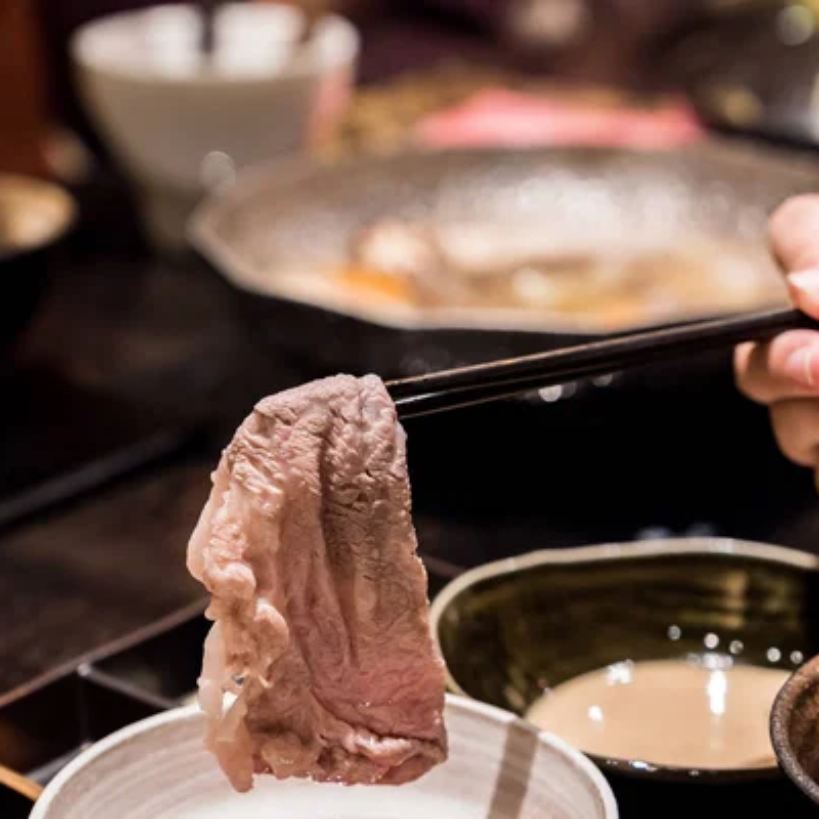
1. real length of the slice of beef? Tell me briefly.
close to 10.7 centimetres
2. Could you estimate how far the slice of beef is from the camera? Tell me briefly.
Estimated at 66.2 centimetres.
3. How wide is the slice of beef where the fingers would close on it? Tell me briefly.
The slice of beef: about 5.8 centimetres.
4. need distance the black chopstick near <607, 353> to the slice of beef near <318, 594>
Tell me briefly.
Best guess: 11.9 centimetres.
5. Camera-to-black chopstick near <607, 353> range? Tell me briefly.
The depth is 71.9 centimetres.
